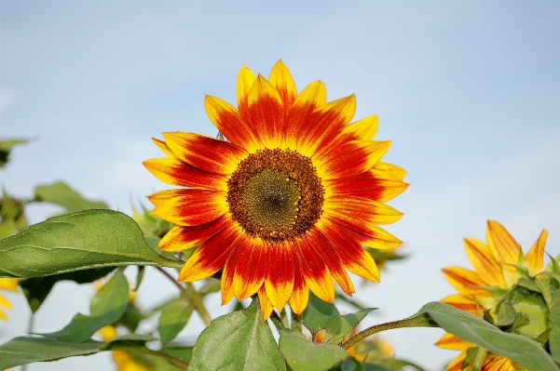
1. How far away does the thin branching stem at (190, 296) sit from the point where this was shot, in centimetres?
62.9 cm
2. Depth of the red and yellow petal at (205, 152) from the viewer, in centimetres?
52.4 cm
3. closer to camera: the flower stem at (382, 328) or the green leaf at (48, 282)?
The flower stem
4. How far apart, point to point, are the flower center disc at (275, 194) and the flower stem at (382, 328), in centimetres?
10.6 cm
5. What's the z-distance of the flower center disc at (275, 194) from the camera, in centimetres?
55.1 cm
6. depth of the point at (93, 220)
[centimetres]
49.1 cm
